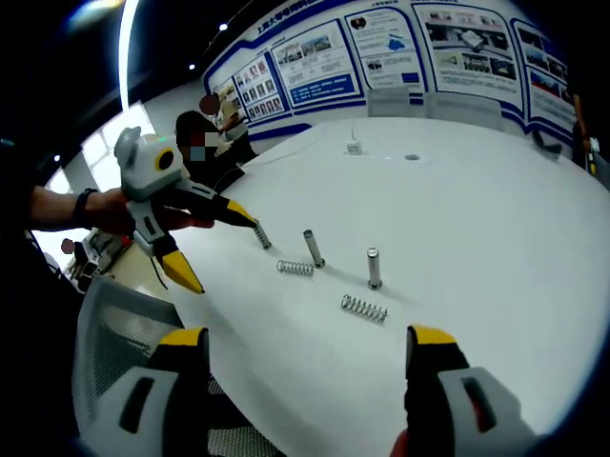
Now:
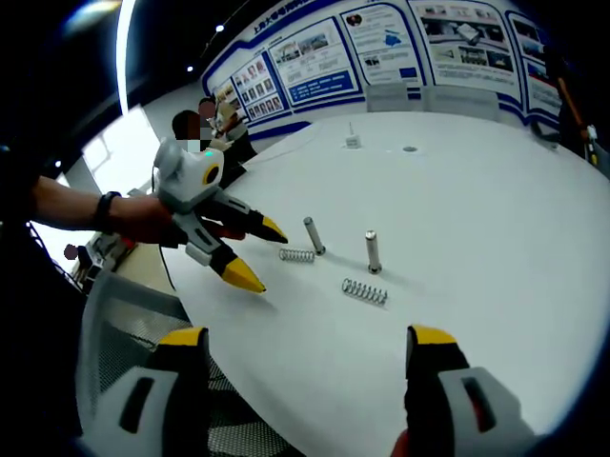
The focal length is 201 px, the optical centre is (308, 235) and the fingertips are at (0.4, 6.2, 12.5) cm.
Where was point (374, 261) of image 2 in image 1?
[374, 277]
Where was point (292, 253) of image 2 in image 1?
[290, 265]
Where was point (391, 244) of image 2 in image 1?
[392, 258]
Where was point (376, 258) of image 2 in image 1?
[377, 275]
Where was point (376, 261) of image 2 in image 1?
[376, 277]
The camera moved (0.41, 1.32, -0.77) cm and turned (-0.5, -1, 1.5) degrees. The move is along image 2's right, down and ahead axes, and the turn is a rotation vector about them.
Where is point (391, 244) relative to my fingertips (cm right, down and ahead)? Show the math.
Same point in image 1: (392, 258)
Lens distortion: too large to triangulate
Depth: about 25.0 cm
Right of the camera: about 11.0 cm
Down from the camera: about 1.1 cm
Offset = (right, down, depth) - fingertips = (11.0, 1.1, 25.0) - (0.4, 6.2, 12.5) = (10.6, -5.1, 12.5) cm
Would closing now pinch that exact spot? no
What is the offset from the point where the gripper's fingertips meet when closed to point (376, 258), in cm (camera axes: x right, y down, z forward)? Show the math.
Same point in image 1: (377, 275)
Lens distortion: small
Corrected for the turn = (377, 275) rotated by (0.5, 1, -1.5) degrees = (382, 272)
Shift in y = 272 - 258 = 14 px
Pixels from centre = 272 - 235 = 37 px
Depth = (focal length * move down - pixels from centre * move ahead) / shift = (201 * 1.32 - 37 * (-0.77)) / 14 = (265.32 - (-28.49)) / 14 = 293.81 / 14 = 21.0 cm
Right of the camera: about 7.5 cm
Down from the camera: about 2.5 cm
Offset = (right, down, depth) - fingertips = (7.5, 2.5, 21.0) - (0.4, 6.2, 12.5) = (7.1, -3.7, 8.5) cm
Would closing now pinch that exact spot? no
